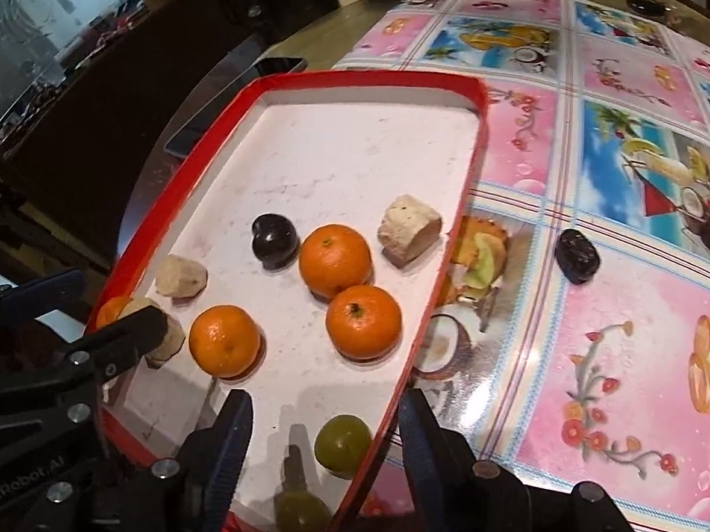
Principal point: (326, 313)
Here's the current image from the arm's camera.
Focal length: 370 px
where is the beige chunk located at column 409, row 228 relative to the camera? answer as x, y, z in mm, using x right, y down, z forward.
40, -36, 167
